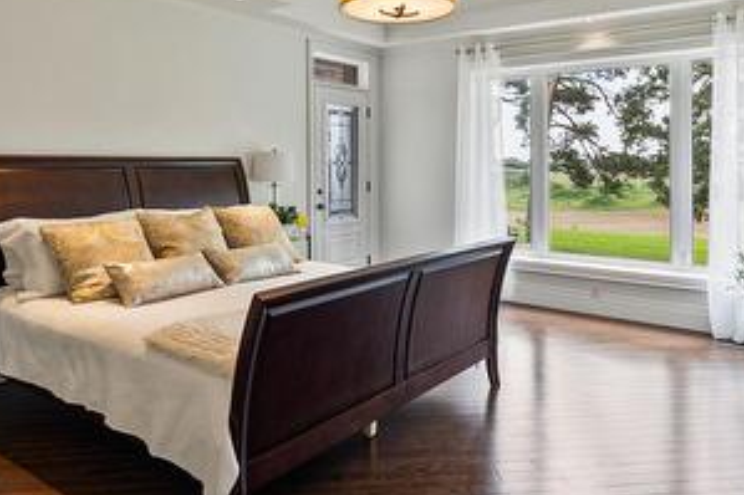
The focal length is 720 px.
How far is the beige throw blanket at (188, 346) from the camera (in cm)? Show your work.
Opposite edges: (144, 338), (240, 338)
True span ≈ 36.0 cm
Span in the image = 240 - 144 = 96 px
Distance from the camera = focal length × true span / span in the image = 720 × 36.0 / 96 = 270.0 cm
